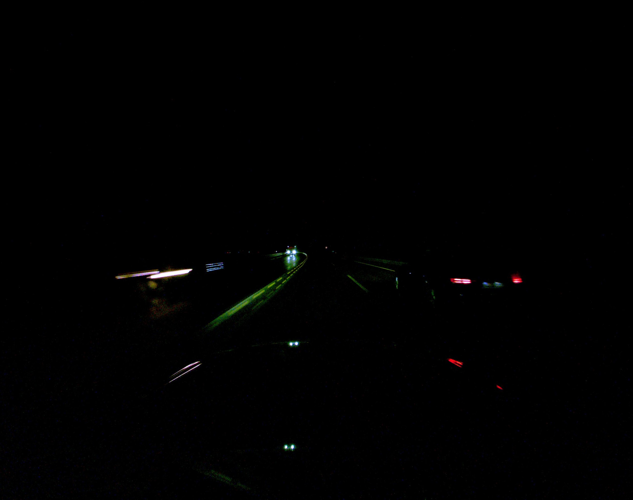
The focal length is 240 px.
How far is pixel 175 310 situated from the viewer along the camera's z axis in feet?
20.7

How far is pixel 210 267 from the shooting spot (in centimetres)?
1166

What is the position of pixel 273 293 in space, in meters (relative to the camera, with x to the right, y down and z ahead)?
(-1.60, 1.48, 7.93)

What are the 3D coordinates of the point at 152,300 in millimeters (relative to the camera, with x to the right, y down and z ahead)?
(-5432, 1660, 7614)

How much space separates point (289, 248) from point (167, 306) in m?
68.6

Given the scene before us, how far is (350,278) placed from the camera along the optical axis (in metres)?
12.7

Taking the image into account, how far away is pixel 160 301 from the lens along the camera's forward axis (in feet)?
24.5

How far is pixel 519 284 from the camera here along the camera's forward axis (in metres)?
4.17

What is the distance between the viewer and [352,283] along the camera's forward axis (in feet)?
36.2

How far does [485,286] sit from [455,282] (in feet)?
2.58

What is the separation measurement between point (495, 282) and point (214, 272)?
11742 millimetres

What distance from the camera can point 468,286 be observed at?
4.64 meters

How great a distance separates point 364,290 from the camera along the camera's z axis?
8.78m

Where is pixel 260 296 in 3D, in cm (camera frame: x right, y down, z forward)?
(-163, 129, 639)

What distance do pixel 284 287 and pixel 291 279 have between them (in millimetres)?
2775

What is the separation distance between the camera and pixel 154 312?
6117 mm
